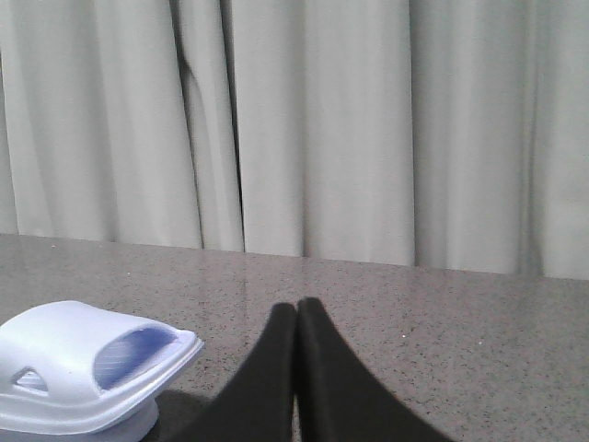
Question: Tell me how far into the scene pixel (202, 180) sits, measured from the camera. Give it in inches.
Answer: The camera is 28.8 in from pixel (202, 180).

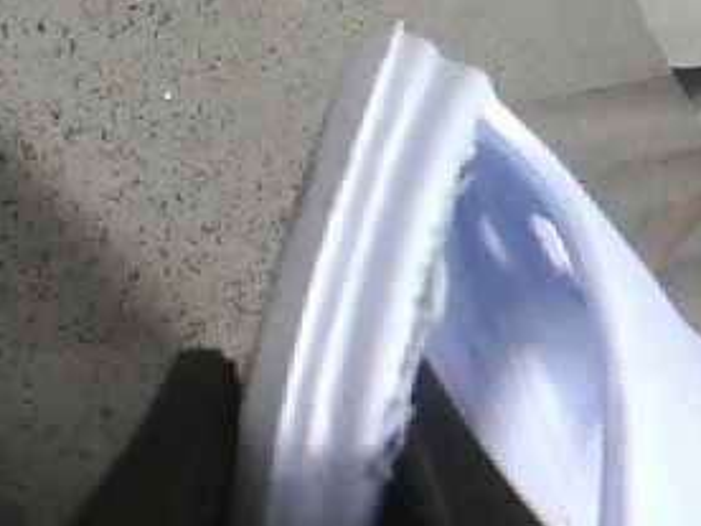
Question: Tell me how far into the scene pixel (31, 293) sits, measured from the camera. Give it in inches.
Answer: The camera is 10.9 in from pixel (31, 293).

